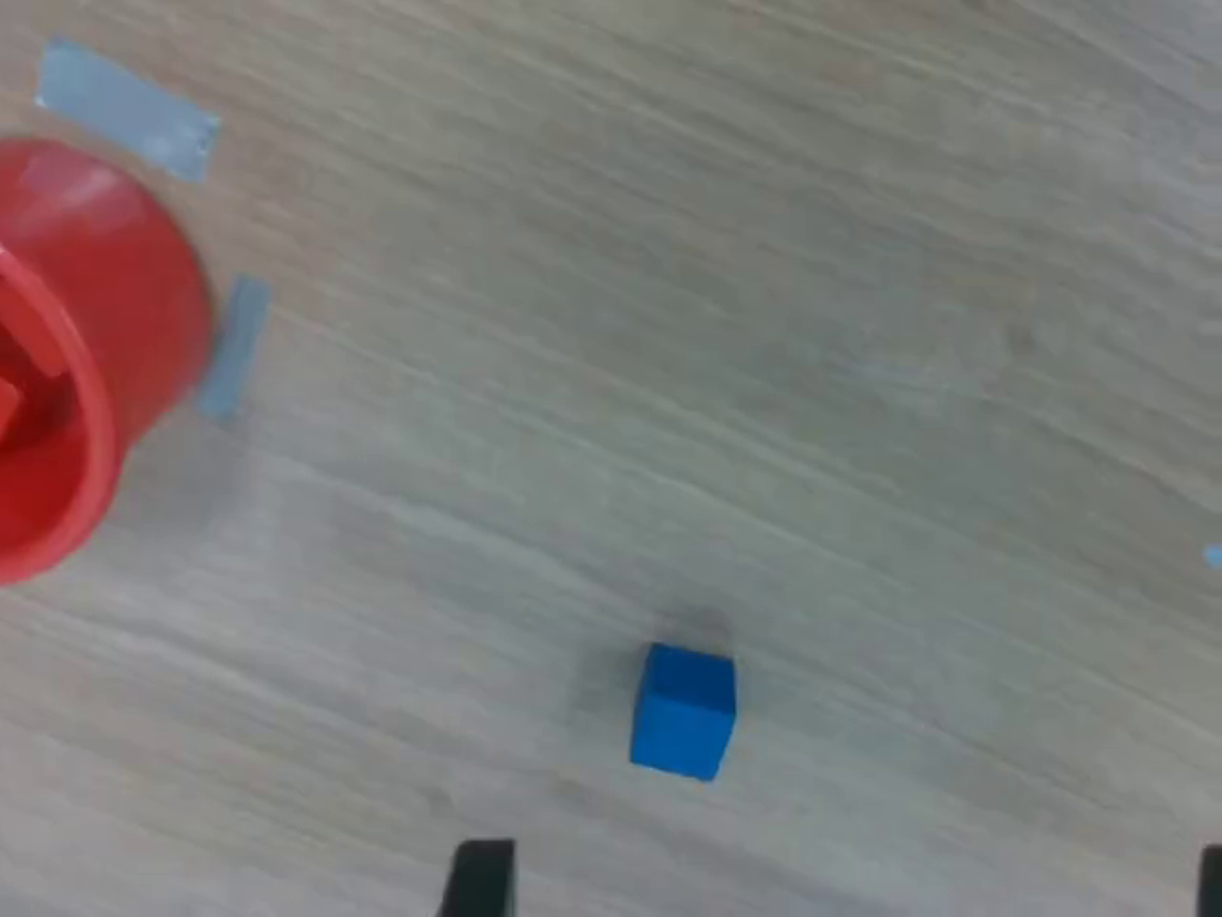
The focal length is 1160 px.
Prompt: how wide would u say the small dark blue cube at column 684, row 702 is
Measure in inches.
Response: 1.1 inches

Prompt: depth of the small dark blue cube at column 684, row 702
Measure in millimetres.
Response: 323 millimetres

